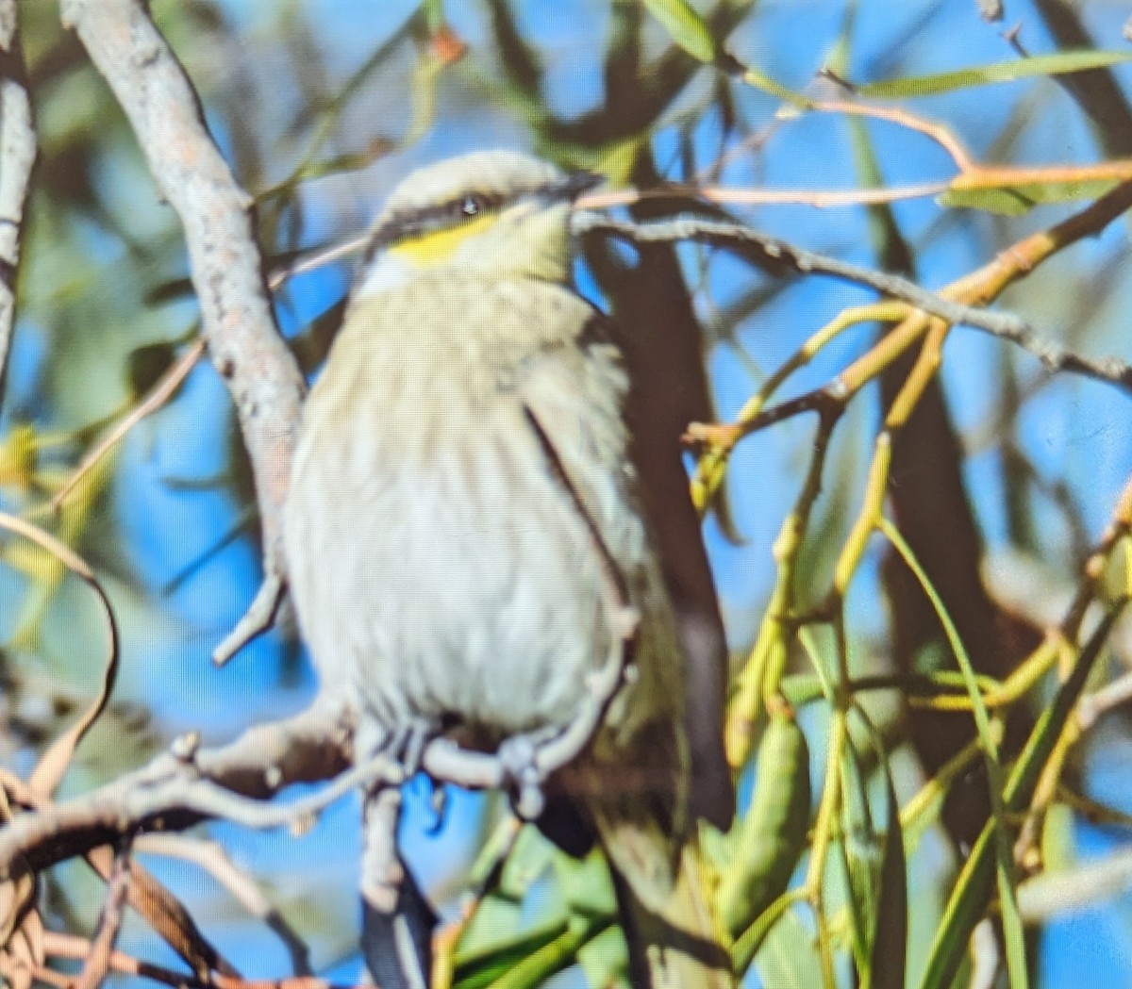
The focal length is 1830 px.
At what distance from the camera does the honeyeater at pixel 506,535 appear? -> 31 centimeters
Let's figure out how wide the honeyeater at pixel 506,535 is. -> 7 centimeters
